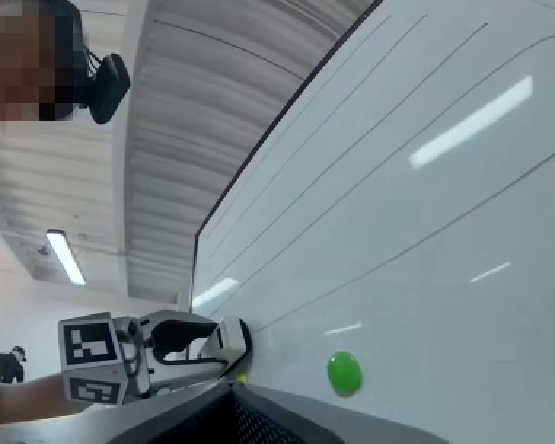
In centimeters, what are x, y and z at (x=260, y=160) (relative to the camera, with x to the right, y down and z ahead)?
(-3.4, -12.8, 46.6)

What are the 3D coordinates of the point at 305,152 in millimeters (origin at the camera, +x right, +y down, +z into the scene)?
(42, -104, 337)

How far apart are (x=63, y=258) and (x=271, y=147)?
262.9 cm

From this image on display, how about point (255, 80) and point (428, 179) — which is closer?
point (428, 179)

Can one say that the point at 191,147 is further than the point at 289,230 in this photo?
Yes

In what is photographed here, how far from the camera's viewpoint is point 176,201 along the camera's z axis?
210.8 centimetres

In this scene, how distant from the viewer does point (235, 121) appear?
1661mm

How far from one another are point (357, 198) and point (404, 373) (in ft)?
0.525

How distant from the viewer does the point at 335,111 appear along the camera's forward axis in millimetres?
309

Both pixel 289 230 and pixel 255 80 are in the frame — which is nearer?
pixel 289 230

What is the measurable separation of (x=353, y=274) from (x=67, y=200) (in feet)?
8.780

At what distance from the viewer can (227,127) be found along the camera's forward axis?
5.532 ft

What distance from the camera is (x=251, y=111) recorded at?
163.2 cm

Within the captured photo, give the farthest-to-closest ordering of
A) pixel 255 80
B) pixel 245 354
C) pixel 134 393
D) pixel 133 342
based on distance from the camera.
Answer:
pixel 255 80 > pixel 245 354 > pixel 133 342 > pixel 134 393

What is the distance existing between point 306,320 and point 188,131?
1.787 metres

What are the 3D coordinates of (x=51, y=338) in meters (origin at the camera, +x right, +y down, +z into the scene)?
(-3.066, 1.462, 1.772)

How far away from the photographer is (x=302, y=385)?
0.178 metres

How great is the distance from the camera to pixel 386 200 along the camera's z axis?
198mm

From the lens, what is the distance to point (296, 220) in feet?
0.965

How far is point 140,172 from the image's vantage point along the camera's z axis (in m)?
1.777

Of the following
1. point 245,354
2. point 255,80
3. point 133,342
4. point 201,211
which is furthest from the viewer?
point 201,211

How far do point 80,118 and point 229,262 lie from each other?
1.875 meters

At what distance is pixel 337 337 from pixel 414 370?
0.235 feet
